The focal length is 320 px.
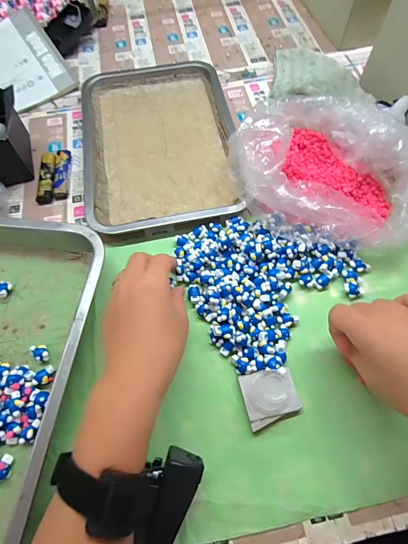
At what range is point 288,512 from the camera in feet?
0.85

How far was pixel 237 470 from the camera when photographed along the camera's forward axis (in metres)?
0.27

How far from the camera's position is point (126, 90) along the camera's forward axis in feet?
1.70

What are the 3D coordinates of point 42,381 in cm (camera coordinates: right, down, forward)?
(-15.5, 10.4, 30.3)

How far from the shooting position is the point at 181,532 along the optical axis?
25.5 centimetres

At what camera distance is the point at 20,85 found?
0.52 m

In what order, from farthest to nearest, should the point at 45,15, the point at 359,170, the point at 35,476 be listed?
1. the point at 45,15
2. the point at 359,170
3. the point at 35,476

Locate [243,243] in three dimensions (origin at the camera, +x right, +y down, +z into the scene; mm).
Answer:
(44, -32, 353)

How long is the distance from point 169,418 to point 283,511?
0.387ft

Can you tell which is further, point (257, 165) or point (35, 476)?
point (257, 165)

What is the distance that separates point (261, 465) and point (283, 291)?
16.3cm

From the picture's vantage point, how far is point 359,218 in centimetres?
33.8

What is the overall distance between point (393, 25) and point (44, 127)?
1.679ft

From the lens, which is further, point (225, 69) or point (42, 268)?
point (225, 69)

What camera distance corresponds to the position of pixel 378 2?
1.520 ft

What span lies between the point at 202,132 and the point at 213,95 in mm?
70

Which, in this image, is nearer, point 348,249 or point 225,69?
point 348,249

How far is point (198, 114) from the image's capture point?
0.48 m

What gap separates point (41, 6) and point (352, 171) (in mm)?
663

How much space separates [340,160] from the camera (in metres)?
0.41

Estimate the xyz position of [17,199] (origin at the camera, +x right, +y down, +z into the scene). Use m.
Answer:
(-0.249, -0.097, 0.423)

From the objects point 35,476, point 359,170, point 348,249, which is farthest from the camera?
point 359,170

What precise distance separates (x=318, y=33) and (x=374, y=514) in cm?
71.8
